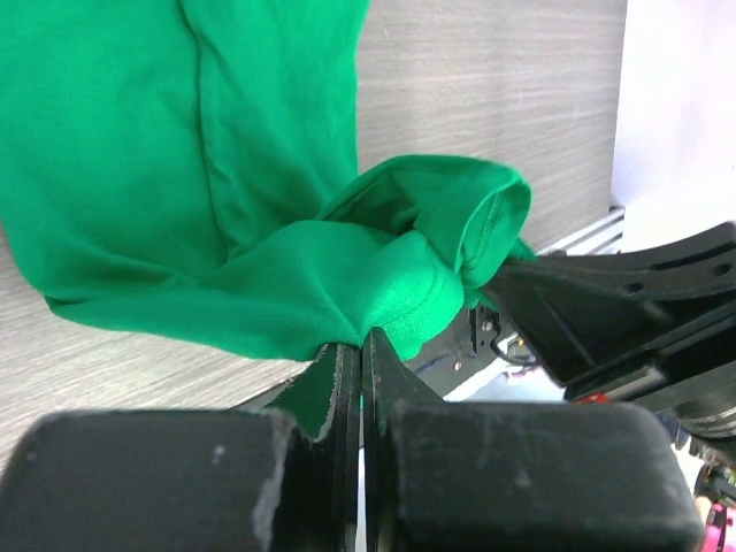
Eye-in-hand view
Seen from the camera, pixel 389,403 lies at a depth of 81 millimetres.
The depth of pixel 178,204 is 246 millimetres.
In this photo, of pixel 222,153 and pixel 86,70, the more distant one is pixel 222,153.
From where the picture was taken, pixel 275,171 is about 278 millimetres away.
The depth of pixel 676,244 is 211 millimetres.
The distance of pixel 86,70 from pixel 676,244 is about 283 millimetres.
